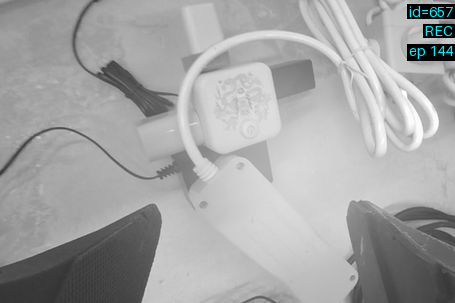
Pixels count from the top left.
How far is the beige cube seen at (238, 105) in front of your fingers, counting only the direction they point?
9.8 centimeters from the fingertips.
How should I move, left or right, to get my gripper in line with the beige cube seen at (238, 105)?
left
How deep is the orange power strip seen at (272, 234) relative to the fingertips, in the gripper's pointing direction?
Close to 3.8 centimeters.
